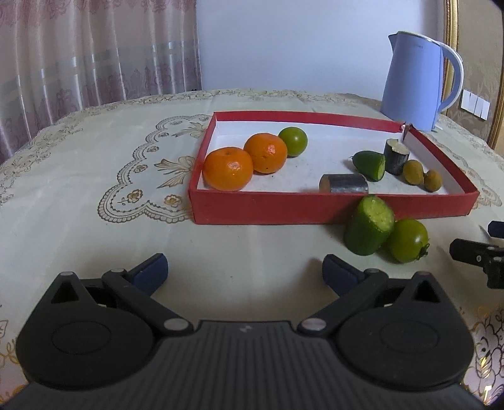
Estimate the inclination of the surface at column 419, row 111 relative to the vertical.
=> 7 deg.
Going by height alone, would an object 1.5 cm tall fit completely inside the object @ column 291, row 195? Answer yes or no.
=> Yes.
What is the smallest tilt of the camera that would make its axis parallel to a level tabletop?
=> 40 deg.
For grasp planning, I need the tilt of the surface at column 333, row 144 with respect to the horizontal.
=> 2 deg.
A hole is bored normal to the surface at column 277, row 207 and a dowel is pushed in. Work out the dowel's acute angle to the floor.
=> 4 deg.
